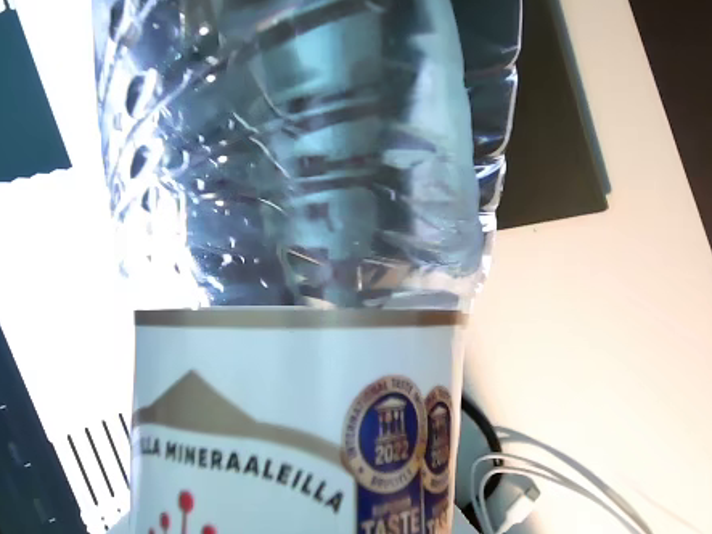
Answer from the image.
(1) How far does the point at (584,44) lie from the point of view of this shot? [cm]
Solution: 23.5
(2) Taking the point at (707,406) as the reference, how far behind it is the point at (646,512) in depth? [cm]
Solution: 4.4
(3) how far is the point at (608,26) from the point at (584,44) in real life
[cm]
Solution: 1.2
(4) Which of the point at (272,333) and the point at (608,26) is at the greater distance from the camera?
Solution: point at (608,26)
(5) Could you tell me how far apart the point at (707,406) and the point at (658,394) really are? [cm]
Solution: 2.1
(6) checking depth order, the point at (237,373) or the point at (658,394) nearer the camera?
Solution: point at (237,373)
